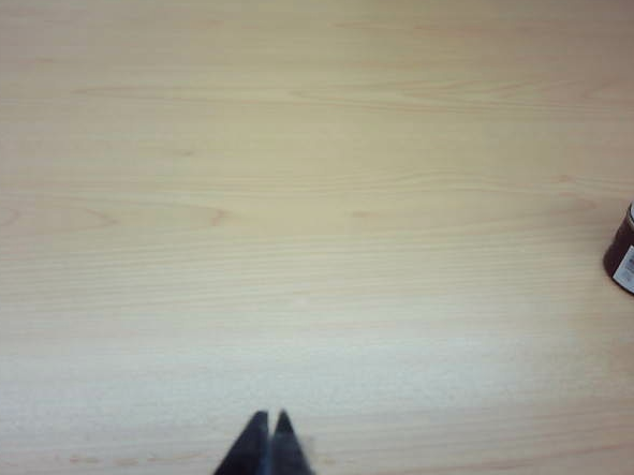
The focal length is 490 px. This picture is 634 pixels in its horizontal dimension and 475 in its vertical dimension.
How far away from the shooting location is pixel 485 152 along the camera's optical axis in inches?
15.86

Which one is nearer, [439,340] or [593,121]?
[439,340]

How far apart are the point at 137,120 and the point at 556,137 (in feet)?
1.196

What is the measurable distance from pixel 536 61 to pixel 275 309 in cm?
48.0

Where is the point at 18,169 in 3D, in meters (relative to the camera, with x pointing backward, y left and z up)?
(-0.359, 0.218, 0.049)

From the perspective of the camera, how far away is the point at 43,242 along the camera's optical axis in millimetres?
299

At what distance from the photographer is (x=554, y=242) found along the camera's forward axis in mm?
316

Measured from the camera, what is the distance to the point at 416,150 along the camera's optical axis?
40.2cm

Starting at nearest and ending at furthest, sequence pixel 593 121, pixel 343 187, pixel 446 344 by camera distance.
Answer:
pixel 446 344, pixel 343 187, pixel 593 121

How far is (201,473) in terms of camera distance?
19.7 centimetres

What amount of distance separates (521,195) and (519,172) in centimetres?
3.3

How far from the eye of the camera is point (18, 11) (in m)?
0.634

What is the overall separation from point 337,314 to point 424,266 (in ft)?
0.219

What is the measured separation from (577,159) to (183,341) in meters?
0.341

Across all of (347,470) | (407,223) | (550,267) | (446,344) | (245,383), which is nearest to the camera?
(347,470)

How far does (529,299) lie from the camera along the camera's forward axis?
0.276 metres

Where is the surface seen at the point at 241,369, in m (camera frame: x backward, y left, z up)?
(-0.235, 0.036, -0.063)

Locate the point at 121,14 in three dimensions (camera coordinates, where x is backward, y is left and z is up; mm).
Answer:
(-641, 255, 292)

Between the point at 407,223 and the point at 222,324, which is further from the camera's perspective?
the point at 407,223

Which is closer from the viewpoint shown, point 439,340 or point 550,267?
point 439,340

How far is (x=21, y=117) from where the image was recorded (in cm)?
42.0

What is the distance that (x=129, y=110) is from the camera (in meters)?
0.436
